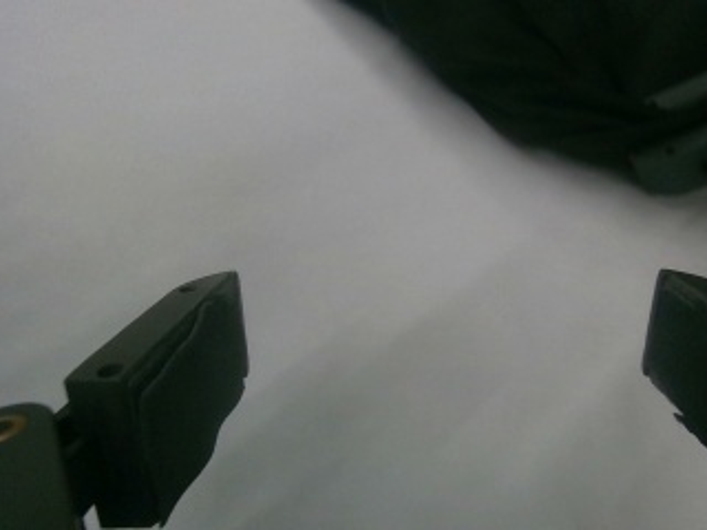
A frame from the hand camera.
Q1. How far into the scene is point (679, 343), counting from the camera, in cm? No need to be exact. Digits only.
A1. 8

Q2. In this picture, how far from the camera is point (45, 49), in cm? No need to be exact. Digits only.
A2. 19

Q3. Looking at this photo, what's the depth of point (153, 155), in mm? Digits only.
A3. 164

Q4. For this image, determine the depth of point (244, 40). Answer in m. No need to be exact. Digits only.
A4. 0.19

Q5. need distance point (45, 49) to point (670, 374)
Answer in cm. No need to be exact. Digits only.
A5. 22

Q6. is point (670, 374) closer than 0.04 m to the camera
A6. No

